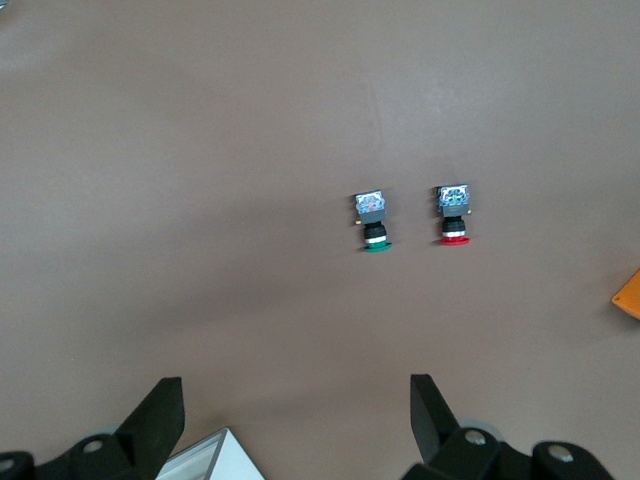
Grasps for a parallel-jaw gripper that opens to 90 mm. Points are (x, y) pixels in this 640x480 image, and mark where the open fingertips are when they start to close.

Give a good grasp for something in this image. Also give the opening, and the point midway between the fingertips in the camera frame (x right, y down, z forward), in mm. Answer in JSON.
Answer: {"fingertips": [[352, 223], [392, 215]], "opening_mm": 54, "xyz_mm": [67, -29, 518]}

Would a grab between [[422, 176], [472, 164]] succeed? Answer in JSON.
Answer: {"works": false, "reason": "misses"}

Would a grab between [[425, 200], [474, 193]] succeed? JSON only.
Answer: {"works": true}

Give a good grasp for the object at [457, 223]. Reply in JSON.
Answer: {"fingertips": [[430, 216], [473, 210]]}

